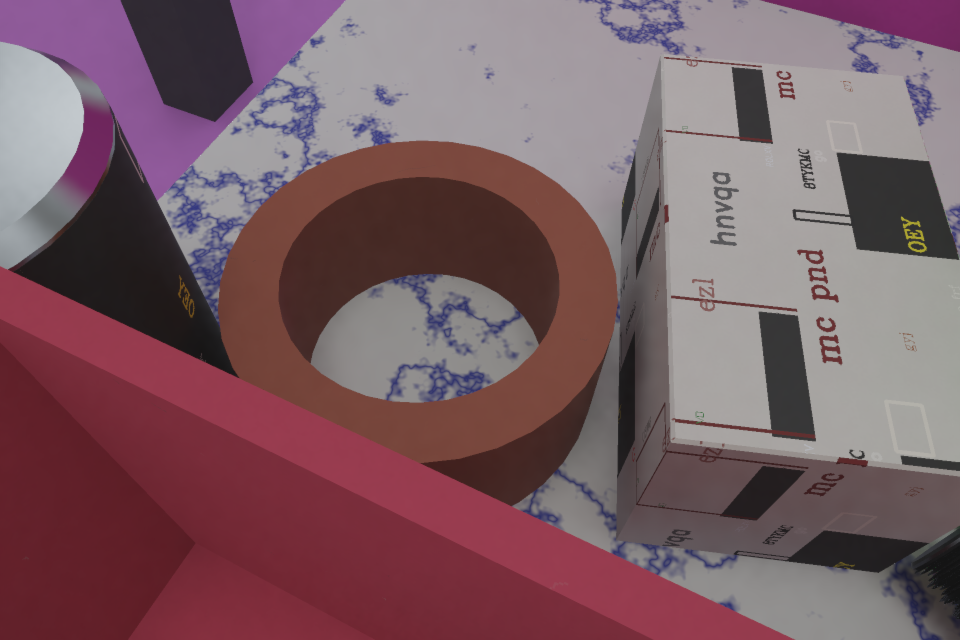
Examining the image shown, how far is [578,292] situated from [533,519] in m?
0.115

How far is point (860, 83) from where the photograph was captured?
22.0 cm

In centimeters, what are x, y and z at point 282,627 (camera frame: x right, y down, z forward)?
(-5.2, 8.0, 19.4)

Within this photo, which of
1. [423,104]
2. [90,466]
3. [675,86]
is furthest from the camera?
[423,104]

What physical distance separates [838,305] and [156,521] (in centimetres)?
17.3

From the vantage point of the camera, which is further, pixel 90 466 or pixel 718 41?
pixel 718 41

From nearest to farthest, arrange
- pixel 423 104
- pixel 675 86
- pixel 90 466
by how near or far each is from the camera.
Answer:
1. pixel 90 466
2. pixel 675 86
3. pixel 423 104

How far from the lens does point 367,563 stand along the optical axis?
0.123m

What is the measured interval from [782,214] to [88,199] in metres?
0.160

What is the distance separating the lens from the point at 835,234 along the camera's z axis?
0.614ft

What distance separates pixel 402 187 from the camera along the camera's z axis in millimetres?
225

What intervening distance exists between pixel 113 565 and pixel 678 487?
0.133 meters

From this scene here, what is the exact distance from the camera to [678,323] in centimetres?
17.1

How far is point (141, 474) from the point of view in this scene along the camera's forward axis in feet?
0.513

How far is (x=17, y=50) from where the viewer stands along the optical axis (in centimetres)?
15.5

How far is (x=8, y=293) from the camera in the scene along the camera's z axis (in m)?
0.109

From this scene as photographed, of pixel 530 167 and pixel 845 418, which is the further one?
pixel 530 167

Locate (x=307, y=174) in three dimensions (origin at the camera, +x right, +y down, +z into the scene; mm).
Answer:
(-52, -44, 222)

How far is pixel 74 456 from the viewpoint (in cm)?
14.5

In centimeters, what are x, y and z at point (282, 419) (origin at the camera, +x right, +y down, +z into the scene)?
(-2.6, 1.3, 9.8)

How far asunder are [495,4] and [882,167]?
21.3 centimetres

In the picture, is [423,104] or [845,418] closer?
[845,418]

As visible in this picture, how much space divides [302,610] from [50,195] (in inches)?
4.77
